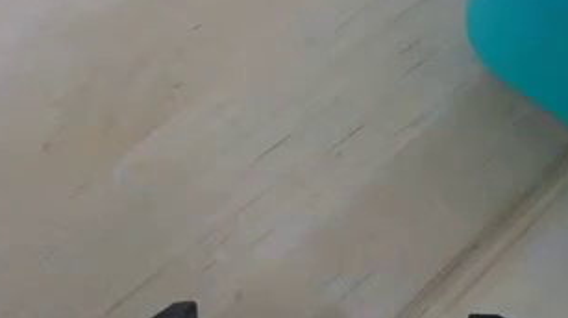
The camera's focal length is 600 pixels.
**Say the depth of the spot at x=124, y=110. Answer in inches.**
6

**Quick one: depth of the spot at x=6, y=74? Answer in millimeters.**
151

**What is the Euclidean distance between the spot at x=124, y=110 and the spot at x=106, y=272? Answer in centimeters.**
4

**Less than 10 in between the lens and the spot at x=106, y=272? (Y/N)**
Y

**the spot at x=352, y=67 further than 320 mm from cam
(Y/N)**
N

